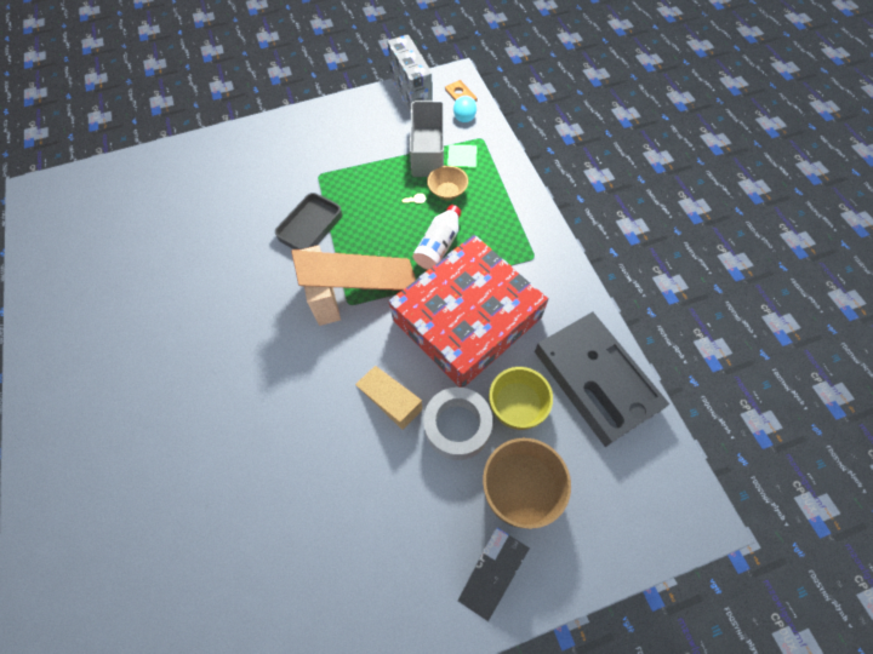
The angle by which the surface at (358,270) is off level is 31°.
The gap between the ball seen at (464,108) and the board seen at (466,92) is 0.4 in.
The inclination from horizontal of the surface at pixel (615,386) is 0°.
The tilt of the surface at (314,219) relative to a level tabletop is 0°.
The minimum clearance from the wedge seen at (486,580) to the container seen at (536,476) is 0.6 in.
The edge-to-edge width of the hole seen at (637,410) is 1.1 in.
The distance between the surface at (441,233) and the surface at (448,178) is 7.2 in.
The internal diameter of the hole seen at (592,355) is 0.8 in.
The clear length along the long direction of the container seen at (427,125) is 5.9 in.
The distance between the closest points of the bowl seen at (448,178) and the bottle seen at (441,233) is 1.0 in.
